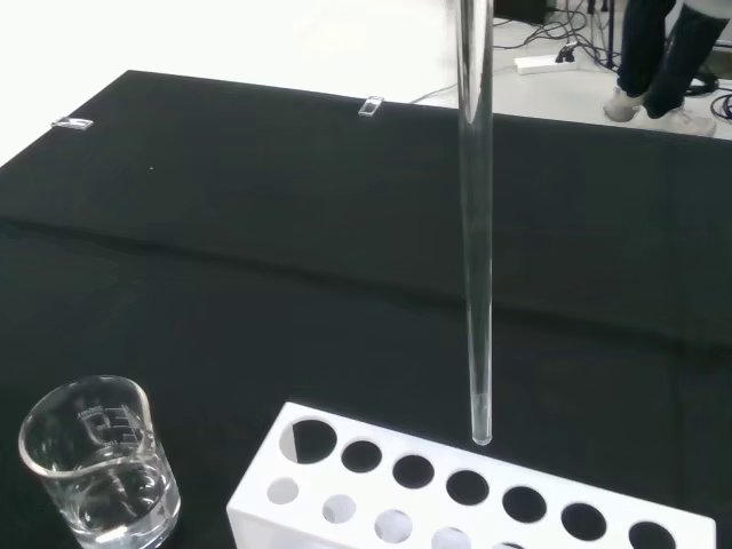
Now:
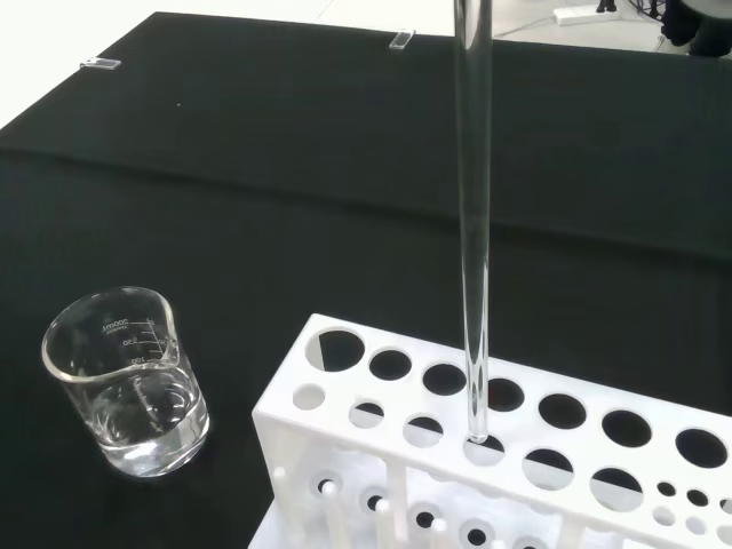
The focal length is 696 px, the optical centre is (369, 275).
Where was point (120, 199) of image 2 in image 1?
[92, 267]
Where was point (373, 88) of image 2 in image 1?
[343, 155]
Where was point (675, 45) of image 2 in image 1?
[630, 96]
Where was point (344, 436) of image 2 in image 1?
[318, 534]
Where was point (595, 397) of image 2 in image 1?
[555, 490]
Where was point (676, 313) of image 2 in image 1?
[631, 390]
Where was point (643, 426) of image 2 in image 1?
[599, 518]
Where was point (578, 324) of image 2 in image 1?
[539, 400]
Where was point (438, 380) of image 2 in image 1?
[408, 472]
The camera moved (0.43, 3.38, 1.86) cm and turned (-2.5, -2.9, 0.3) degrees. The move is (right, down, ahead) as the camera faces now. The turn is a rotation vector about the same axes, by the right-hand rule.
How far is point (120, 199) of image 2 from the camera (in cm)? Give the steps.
Same point in image 1: (92, 267)
Lens distortion: small
With the camera's turn undone = (92, 267) rotated by (2.5, 2.9, -0.3) degrees = (132, 238)
Parallax in y = 238 − 199 = 39 px
Pixels from centre = 238 − 275 = -37 px
Depth = (focal length × move down − pixels from centre × move ahead) / parallax = (696 × 3.38 − (-37) × 1.86) / 39 = (2352.48 − (-68.82)) / 39 = 2421.3 / 39 = 62.1 cm
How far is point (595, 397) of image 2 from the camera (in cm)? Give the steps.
Same point in image 1: (555, 490)
Lens distortion: small
With the camera's turn undone = (555, 490) rotated by (2.5, 2.9, -0.3) degrees = (592, 459)
Parallax in y = 459 − 397 = 62 px
Pixels from centre = 459 − 275 = 184 px
Depth = (focal length × move down − pixels from centre × move ahead) / parallax = (696 × 3.38 − 184 × 1.86) / 62 = (2352.48 − 342.24) / 62 = 2010.24 / 62 = 32.4 cm
